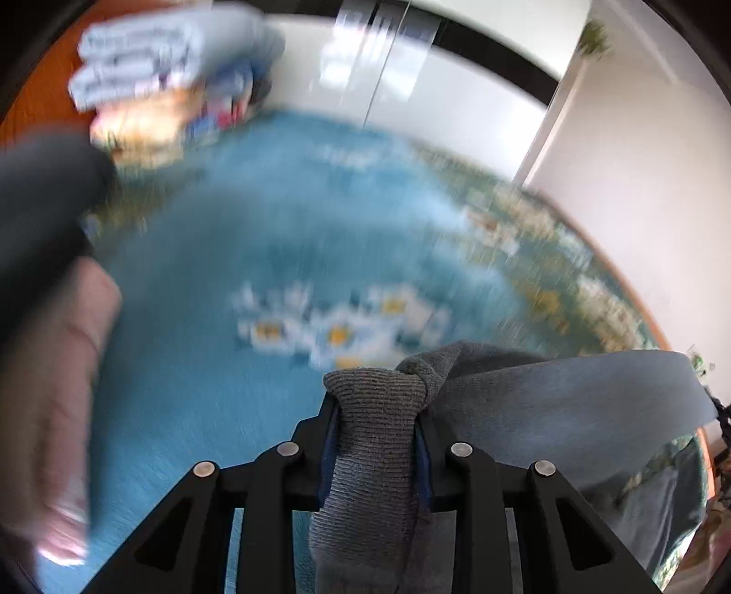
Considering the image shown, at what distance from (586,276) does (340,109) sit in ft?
4.501

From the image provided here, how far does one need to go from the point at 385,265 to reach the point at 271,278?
0.455 feet

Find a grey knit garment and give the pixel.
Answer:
[567, 402]

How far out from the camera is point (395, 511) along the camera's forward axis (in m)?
0.091

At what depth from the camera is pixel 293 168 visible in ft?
1.569

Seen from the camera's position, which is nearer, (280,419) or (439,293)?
(280,419)

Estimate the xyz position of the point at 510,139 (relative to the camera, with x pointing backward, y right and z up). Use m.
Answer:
(-1.302, 0.868, 1.110)

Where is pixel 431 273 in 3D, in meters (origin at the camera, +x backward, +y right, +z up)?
(-0.355, 0.081, 0.061)

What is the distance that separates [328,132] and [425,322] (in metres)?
0.820

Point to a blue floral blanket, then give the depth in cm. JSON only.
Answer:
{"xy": [283, 255], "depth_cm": 29.9}

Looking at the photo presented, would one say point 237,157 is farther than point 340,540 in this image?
Yes

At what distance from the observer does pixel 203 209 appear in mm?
321

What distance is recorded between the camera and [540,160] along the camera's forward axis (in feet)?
8.056

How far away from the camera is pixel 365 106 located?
117.5 cm

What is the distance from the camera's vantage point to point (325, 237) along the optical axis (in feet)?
1.126

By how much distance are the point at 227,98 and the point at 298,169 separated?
1.566ft

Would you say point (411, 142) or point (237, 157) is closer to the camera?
point (237, 157)

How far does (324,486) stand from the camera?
70 mm

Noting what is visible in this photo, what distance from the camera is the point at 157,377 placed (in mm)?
167

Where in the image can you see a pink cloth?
(54, 411)
